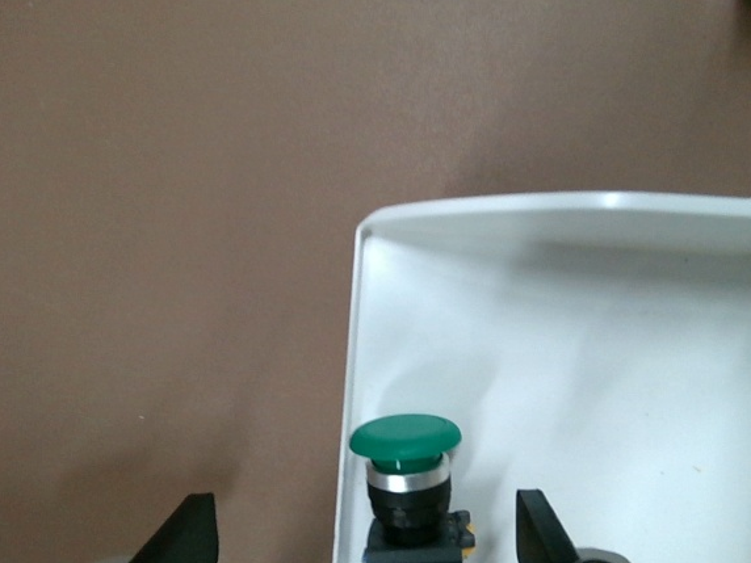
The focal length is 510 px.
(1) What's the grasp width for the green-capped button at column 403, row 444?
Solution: 3.6 cm
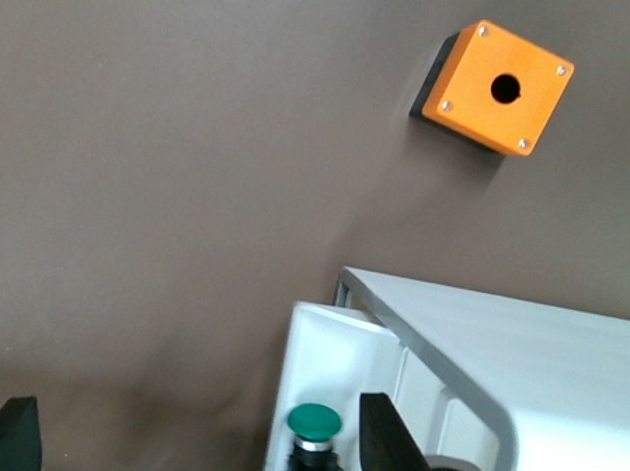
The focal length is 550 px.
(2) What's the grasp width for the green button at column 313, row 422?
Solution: 2.5 cm
